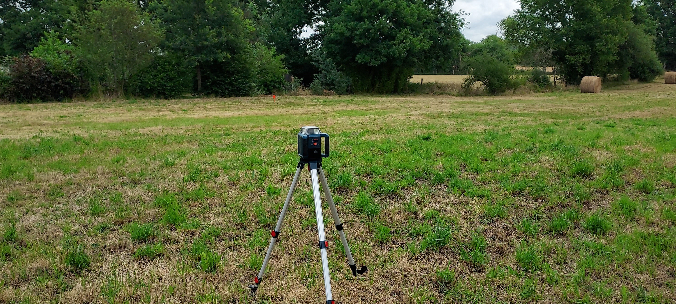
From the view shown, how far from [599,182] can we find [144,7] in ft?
143

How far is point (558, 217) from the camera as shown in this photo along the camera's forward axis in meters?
5.01

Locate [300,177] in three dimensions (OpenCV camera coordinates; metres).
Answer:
(-0.51, 0.34, 6.64)

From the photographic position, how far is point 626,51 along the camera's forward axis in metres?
40.3

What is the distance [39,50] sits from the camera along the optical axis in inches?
1186

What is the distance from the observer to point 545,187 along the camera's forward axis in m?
5.99

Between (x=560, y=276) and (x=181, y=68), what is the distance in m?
25.1

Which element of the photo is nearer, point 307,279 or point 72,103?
point 307,279

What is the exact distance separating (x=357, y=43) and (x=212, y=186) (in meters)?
25.2

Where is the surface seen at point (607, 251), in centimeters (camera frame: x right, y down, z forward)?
(234, 86, 419)

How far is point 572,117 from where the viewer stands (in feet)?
46.9

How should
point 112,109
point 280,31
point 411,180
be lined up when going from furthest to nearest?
1. point 280,31
2. point 112,109
3. point 411,180

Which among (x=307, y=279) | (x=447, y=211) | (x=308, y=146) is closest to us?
(x=308, y=146)

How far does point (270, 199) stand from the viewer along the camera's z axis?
5.72 metres

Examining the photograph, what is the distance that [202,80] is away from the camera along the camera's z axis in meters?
27.7

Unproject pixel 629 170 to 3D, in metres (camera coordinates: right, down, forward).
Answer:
(4.12, 0.26, 6.80)

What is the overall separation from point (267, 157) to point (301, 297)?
4617 mm

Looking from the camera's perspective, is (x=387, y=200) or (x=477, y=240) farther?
(x=387, y=200)

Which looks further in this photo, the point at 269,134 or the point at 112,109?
the point at 112,109

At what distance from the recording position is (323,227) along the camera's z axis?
2.95 meters

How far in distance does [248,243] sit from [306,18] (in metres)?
30.9

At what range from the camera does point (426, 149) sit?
8256 mm

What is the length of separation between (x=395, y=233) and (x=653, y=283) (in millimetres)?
2131
